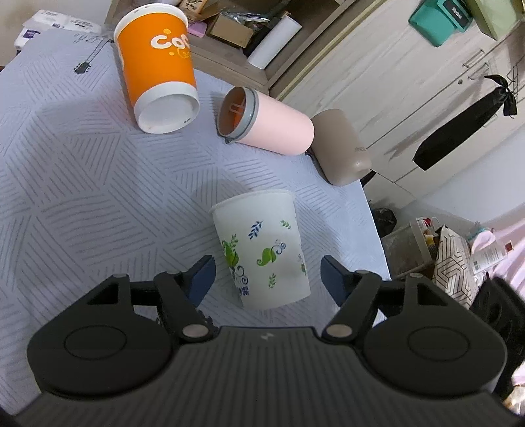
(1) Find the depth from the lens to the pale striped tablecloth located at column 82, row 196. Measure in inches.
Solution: 5.6 inches.
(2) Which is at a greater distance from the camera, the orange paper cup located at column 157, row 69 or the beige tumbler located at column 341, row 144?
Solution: The beige tumbler.
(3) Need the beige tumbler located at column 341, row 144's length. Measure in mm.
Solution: 119 millimetres.
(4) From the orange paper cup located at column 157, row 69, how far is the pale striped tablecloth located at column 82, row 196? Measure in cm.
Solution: 12.1 centimetres.
